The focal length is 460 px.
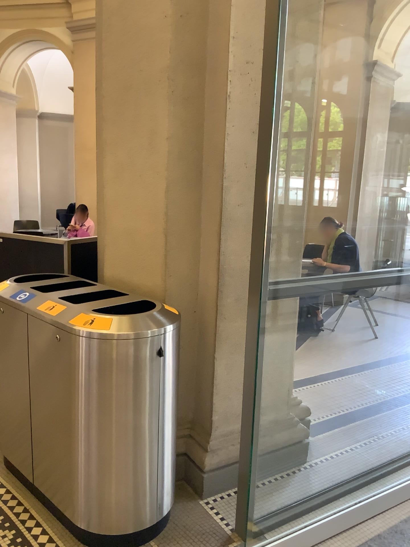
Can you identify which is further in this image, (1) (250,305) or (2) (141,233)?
(2) (141,233)

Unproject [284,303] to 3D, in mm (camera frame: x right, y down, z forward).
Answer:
(427, 172, 2488)

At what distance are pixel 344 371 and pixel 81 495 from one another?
8.86ft

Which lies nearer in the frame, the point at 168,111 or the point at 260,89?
the point at 260,89

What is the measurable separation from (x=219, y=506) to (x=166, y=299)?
1.05m

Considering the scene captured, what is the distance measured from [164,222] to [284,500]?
1.53 m

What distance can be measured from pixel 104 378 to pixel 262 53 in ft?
4.57

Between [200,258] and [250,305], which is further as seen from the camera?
[200,258]

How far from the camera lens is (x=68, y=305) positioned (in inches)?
78.6

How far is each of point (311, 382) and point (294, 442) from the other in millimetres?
1131

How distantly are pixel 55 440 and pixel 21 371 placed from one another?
38cm

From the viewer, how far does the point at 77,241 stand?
297 centimetres

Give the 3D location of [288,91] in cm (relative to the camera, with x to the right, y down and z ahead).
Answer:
(41, -89, 224)

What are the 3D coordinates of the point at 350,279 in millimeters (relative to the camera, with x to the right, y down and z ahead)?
(682, 38, 2154)

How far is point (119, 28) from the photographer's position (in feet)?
7.63

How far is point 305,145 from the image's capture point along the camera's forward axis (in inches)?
96.0

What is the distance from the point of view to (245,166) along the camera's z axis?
7.06ft

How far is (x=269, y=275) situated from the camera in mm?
2320

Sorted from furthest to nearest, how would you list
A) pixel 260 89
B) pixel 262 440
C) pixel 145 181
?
pixel 262 440
pixel 145 181
pixel 260 89

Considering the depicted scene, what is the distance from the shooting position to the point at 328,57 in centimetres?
253

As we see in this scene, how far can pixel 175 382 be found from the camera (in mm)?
2465

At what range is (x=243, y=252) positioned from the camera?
2242 mm

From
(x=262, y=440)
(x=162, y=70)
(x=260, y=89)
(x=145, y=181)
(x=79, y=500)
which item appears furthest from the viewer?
(x=262, y=440)
